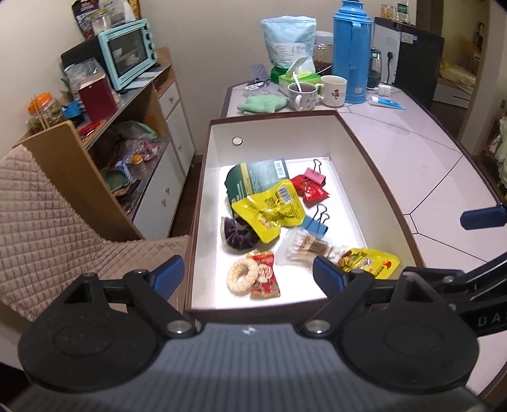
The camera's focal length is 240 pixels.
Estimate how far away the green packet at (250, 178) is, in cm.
42.4
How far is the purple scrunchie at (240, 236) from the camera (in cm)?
36.0
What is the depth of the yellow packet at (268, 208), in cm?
38.7
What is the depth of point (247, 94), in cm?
73.3
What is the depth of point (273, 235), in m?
0.348
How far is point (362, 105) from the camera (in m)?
0.660
